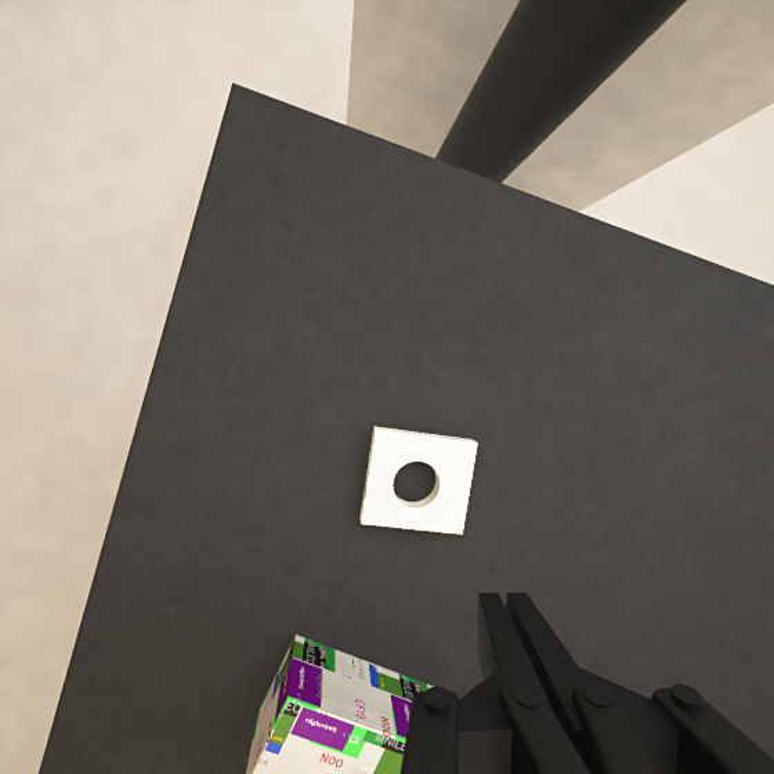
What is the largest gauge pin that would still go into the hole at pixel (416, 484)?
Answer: 0.028m
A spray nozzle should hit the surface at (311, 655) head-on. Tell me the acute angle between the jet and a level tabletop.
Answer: 0 degrees
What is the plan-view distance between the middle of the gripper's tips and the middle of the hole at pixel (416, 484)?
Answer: 0.013m
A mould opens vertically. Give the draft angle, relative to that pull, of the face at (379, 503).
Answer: 90 degrees
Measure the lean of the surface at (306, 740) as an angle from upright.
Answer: 90 degrees
